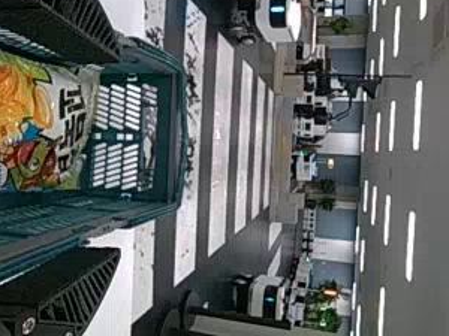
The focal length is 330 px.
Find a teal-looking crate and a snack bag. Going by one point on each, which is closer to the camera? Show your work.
Teal-looking crate: at (27, 242), depth ≈ 24.3 cm
Snack bag: at (32, 97), depth ≈ 32.9 cm
Comparison: 24.3 < 32.9
Closer to the camera: teal-looking crate
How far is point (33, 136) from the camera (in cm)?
33.9
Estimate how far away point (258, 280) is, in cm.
419.6
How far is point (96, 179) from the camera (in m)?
0.477
